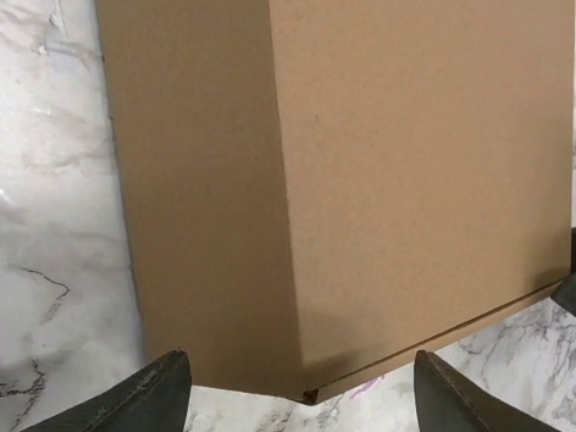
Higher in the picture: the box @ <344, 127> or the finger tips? the box @ <344, 127>
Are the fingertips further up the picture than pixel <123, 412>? yes
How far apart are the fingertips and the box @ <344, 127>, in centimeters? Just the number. 6.5
